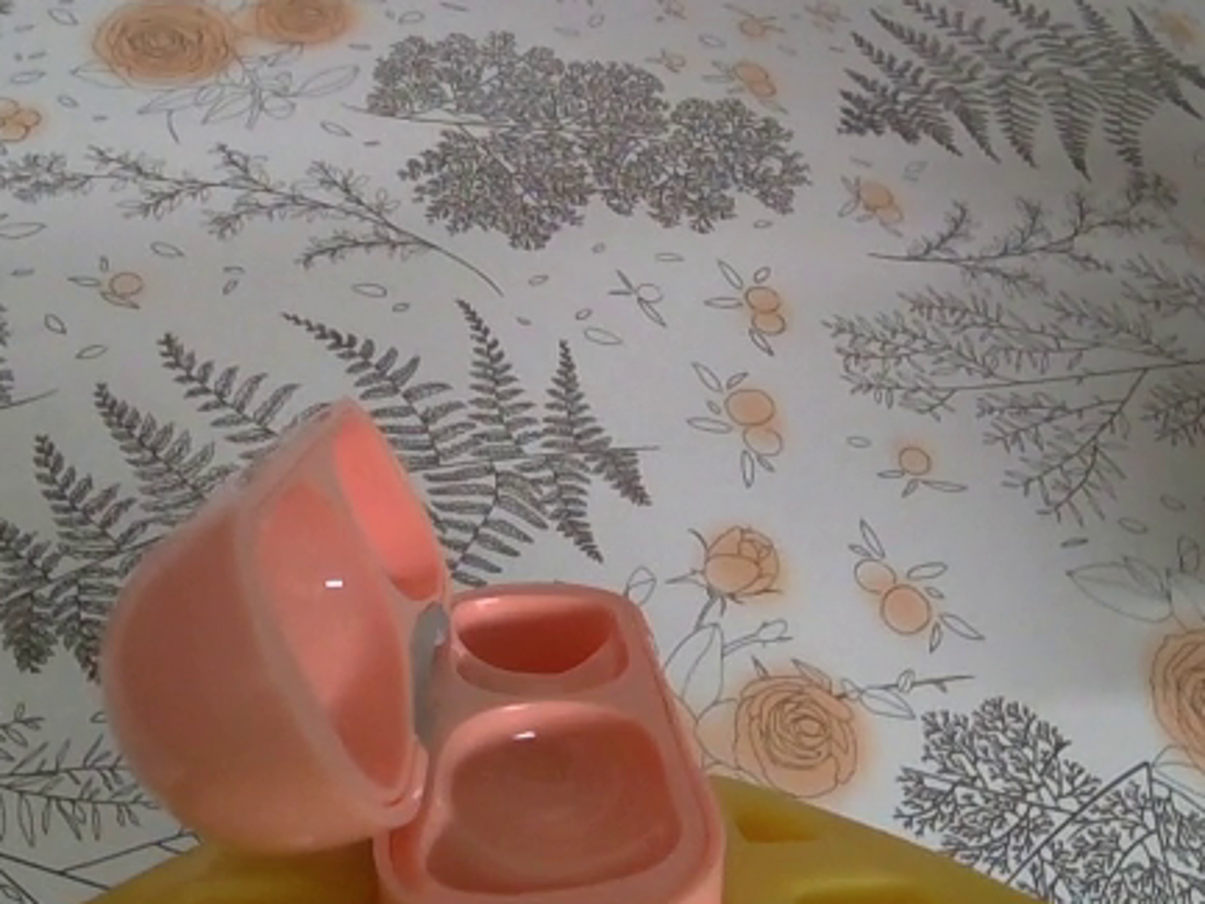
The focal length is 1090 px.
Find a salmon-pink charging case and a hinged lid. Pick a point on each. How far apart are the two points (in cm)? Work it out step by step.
Salmon-pink charging case: pixel (307, 691), depth: about 5.7 cm
Hinged lid: pixel (276, 635), depth: about 5.6 cm
Offset in the image plane: about 0.3 cm
Depth offset = 5.7 - 5.6 = 0.1 cm
Total distance = sqrt(offset in the image plane^2 + depth offset^2) = sqrt(0.3^2 + 0.1^2) = 0.3 cm
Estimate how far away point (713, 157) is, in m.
0.323
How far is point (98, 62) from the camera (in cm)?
30.7
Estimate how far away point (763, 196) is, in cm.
31.7
